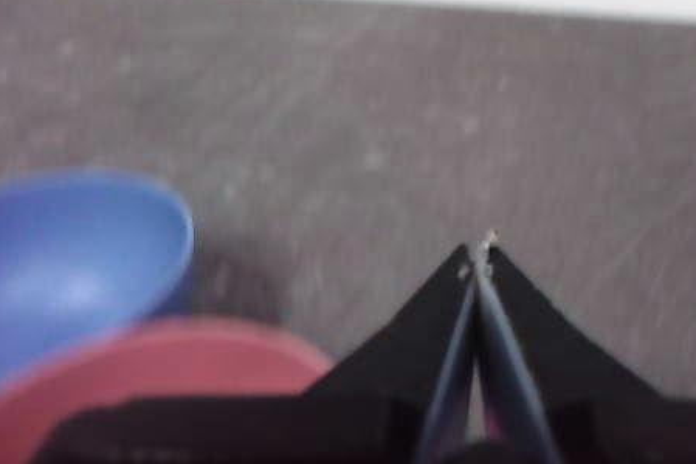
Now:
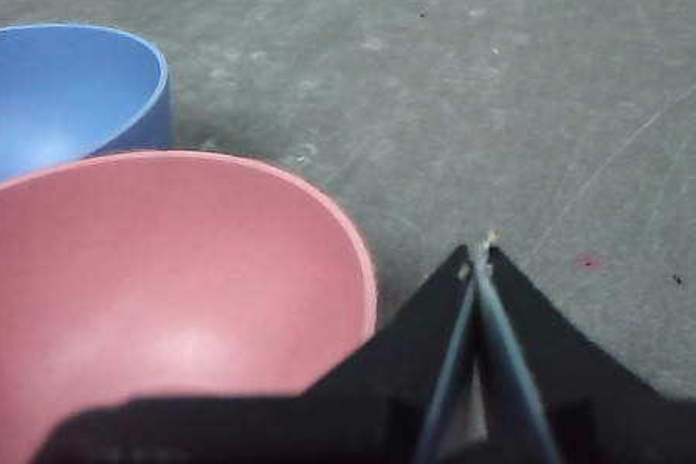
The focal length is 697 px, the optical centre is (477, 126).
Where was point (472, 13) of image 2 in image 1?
[466, 126]
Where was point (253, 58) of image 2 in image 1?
[263, 175]
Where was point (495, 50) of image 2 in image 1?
[487, 168]
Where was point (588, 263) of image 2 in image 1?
hidden
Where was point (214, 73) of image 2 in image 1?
[227, 193]
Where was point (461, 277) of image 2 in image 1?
on the gripper
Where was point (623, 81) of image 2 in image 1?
[606, 204]
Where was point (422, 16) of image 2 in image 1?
[419, 129]
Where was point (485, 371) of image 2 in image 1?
on the gripper
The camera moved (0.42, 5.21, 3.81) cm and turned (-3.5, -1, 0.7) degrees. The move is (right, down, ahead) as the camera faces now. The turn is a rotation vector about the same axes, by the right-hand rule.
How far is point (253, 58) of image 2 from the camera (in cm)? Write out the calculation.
Same point in image 1: (263, 175)
Lens distortion: small
Corrected for the turn = (263, 175) rotated by (3.5, 1, -0.7) degrees = (277, 135)
Disparity in y = 135 - 58 = 77 px
Pixels from centre = 135 - 126 = 9 px
Depth = (focal length * move down - pixels from centre * move ahead) / disparity = (697 * 5.21 - 9 * 3.81) / 77 = (3631.37 - 34.29) / 77 = 3597.08 / 77 = 46.7 cm
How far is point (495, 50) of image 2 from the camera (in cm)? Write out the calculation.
Same point in image 1: (487, 168)
Lens distortion: small
Corrected for the turn = (487, 168) rotated by (3.5, 1, -0.7) degrees = (499, 125)
Disparity in y = 125 - 50 = 75 px
Pixels from centre = 125 - 126 = -1 px
Depth = (focal length * move down - pixels from centre * move ahead) / disparity = (697 * 5.21 - (-1) * 3.81) / 75 = (3631.37 - (-3.81)) / 75 = 3635.18 / 75 = 48.5 cm
